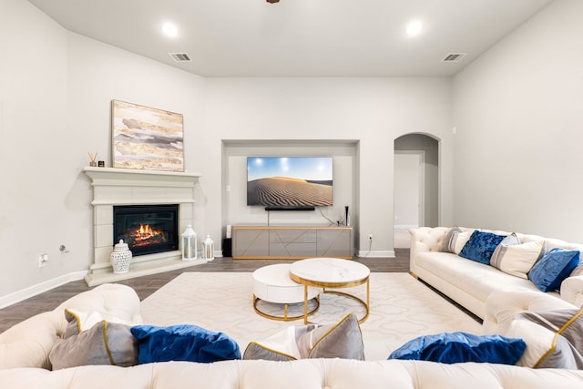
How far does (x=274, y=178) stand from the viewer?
462 centimetres

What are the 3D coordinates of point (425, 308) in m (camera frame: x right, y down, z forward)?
(1.34, 1.13, 2.47)

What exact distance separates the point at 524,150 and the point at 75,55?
583 centimetres

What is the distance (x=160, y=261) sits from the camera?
3.84 m

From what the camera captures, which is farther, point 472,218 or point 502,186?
point 472,218

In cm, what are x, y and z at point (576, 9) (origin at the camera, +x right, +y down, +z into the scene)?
(279, -181, 243)

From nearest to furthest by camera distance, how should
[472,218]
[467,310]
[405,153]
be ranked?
[467,310] → [472,218] → [405,153]

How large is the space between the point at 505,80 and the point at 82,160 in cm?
572

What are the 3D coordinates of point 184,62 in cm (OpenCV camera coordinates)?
(-169, -209, 392)

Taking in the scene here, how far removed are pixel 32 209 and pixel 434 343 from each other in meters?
3.95

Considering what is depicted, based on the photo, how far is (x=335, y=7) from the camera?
276 cm

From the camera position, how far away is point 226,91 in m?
4.42

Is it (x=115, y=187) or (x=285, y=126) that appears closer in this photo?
(x=115, y=187)

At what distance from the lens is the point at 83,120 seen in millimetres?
3352

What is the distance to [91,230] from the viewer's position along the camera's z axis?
339 centimetres

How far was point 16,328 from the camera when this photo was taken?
0.87m

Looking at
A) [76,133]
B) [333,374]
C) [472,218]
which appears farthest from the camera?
[472,218]

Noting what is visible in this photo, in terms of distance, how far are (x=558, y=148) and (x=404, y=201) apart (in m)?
5.69

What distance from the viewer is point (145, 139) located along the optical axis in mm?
3762

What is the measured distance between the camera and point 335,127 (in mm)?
4465

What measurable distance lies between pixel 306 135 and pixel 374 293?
9.28 feet

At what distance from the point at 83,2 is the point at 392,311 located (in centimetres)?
462

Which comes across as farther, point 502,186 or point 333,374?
point 502,186
